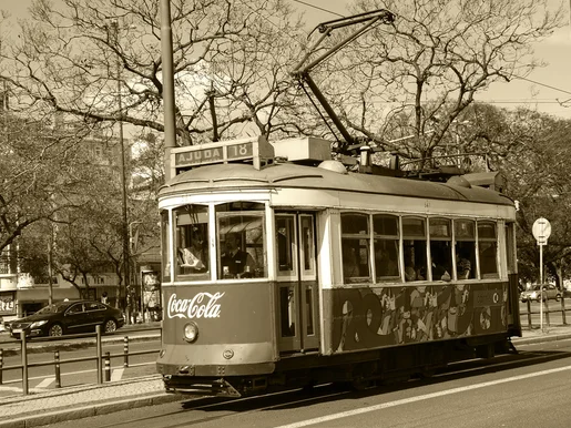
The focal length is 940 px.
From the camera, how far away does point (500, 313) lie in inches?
621

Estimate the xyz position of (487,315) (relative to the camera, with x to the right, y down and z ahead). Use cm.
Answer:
(331, 167, 1536)

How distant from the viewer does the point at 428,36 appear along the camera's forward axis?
904 inches

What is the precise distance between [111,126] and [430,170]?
6444 mm

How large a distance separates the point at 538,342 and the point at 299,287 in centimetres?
1140

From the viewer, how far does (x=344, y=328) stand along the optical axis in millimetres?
12209

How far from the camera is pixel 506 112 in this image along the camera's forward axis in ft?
154

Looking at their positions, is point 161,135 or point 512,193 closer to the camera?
point 161,135

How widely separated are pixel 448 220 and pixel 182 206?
4.62 meters

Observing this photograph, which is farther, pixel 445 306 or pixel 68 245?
pixel 68 245

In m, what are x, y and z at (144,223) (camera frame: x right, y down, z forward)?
(-7.97, 0.53, 52.98)

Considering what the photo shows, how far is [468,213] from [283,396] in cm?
451

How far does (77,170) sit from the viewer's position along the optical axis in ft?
115

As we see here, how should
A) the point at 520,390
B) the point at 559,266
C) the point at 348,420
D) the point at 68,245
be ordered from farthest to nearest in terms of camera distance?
the point at 559,266, the point at 68,245, the point at 520,390, the point at 348,420

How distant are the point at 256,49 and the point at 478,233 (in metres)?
6.34

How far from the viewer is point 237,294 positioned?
11.5 m

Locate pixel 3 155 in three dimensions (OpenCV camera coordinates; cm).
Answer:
(-804, -166, 2672)

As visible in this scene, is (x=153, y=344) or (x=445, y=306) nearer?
(x=445, y=306)

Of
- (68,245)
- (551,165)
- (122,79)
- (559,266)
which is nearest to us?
(122,79)

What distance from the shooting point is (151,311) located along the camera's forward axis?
4860cm

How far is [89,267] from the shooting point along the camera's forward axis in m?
57.5

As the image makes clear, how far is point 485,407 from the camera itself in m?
10.8

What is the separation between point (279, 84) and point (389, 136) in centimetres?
729
